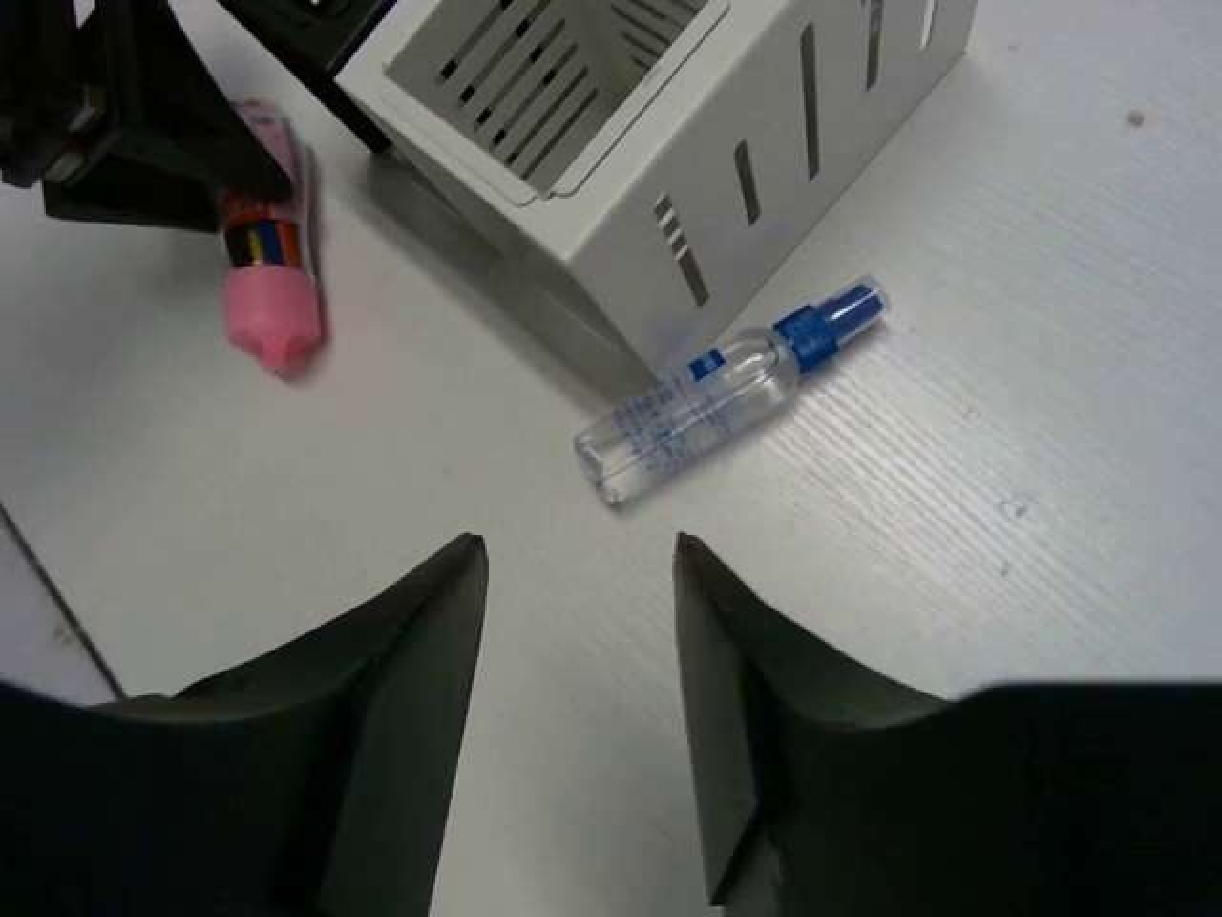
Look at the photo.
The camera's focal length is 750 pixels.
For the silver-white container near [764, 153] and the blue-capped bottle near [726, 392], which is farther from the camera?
The blue-capped bottle
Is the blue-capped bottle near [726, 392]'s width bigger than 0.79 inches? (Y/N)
Y
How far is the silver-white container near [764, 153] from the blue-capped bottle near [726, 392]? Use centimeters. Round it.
9 centimeters
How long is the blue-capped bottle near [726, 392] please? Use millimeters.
132 millimeters
